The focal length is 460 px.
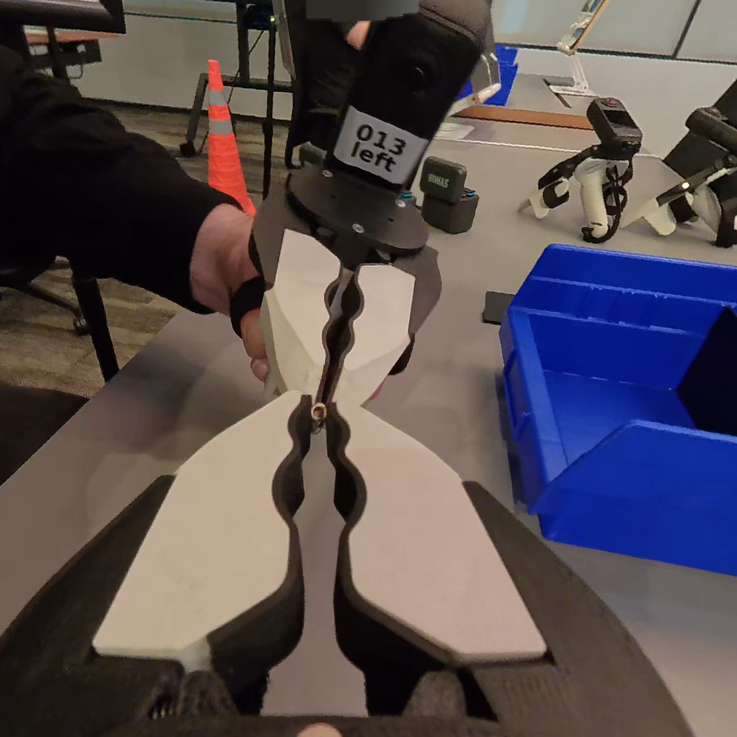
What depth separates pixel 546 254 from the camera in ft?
1.26

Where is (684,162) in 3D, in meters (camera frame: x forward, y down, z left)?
(1.253, -0.456, -0.725)

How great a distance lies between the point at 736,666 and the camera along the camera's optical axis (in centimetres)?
22.4

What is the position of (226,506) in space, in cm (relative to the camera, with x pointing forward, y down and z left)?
(8.3, 2.7, 2.7)

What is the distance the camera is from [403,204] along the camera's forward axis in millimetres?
260

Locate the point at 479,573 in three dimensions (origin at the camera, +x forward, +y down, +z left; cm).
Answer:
(7.4, 3.4, -1.8)

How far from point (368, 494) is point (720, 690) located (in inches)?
9.41

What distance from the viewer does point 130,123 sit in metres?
4.47

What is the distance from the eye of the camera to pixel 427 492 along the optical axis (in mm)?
92

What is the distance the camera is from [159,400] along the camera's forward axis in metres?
0.33

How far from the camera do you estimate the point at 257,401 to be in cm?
34.6

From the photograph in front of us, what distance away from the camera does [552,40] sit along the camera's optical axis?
4.50 m

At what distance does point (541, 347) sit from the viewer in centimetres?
41.6

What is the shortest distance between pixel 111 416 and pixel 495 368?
31.5cm
